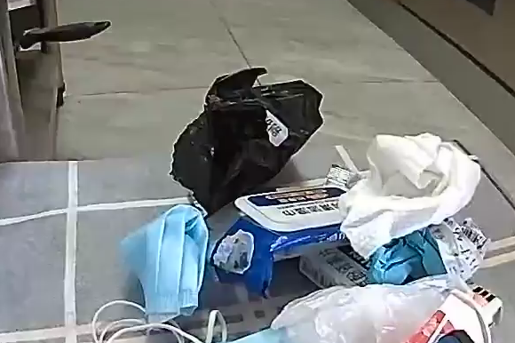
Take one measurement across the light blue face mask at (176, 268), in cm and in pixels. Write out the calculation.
Real span ~ 6.1 cm
Opposite edges: (155, 219), (194, 310)
Span in the image = sqrt((194 - 155)**2 + (310 - 219)**2) = 99 px
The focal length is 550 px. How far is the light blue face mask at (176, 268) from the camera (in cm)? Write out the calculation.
Distance from the camera = focal length * real span / span in the image = 550 * 6.1 / 99 = 33.9 cm
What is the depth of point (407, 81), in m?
1.177
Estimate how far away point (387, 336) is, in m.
0.237
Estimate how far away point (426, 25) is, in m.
1.210
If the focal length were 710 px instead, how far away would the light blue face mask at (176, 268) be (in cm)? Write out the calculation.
Distance from the camera = focal length * real span / span in the image = 710 * 6.1 / 99 = 43.7 cm
